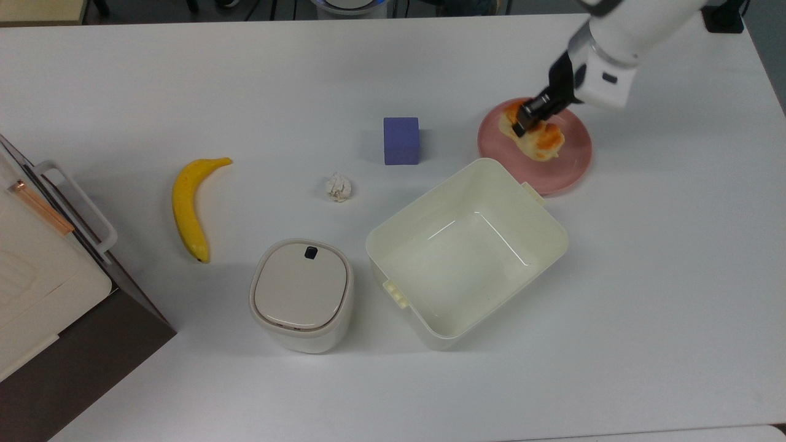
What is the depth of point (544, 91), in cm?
77.9
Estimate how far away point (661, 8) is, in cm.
60.2
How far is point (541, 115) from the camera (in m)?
0.825
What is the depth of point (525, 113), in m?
0.795
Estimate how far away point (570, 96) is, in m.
0.757
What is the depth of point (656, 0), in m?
0.600
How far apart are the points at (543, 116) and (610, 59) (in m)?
0.158
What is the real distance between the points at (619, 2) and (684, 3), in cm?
6.9
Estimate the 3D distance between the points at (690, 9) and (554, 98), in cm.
20.8
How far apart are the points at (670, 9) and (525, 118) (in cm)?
24.9
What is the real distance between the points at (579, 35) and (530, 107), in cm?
12.0
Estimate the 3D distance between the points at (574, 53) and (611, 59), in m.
0.052
